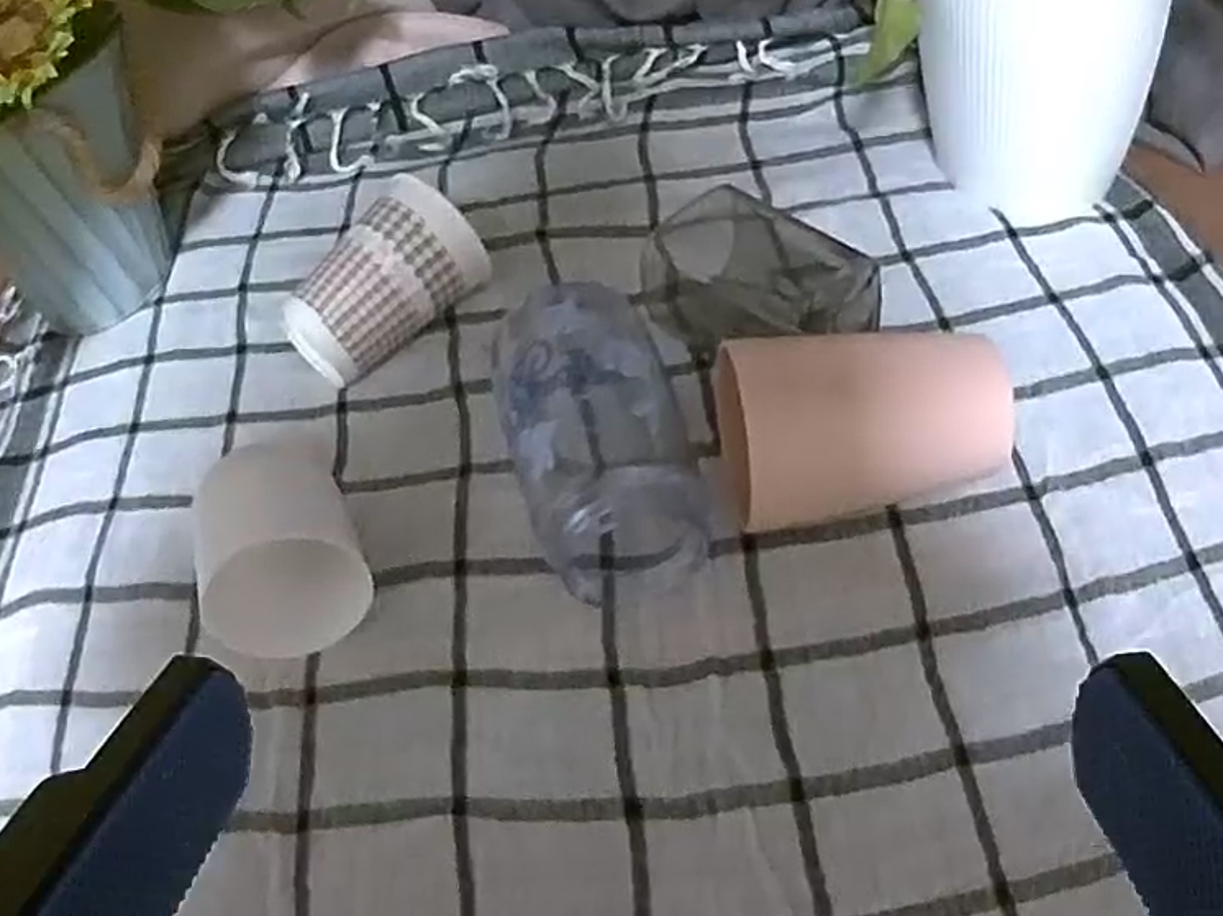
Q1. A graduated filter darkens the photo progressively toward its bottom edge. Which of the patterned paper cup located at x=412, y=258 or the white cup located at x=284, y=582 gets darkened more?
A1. the white cup

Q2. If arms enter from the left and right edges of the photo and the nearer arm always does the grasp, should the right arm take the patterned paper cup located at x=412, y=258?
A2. no

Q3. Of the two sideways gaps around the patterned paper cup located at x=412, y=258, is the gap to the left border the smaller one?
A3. yes

